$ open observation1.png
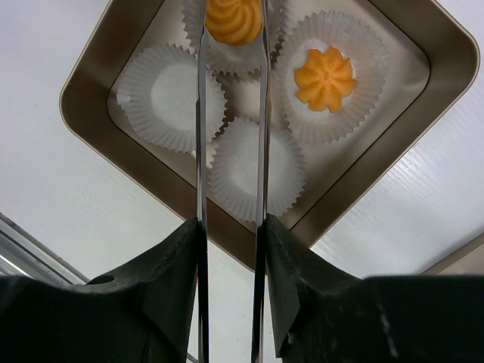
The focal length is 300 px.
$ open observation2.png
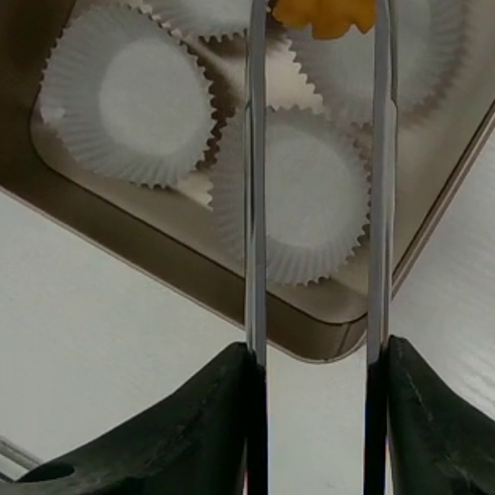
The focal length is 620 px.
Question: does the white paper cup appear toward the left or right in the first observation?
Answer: Right.

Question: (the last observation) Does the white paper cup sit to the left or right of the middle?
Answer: Left.

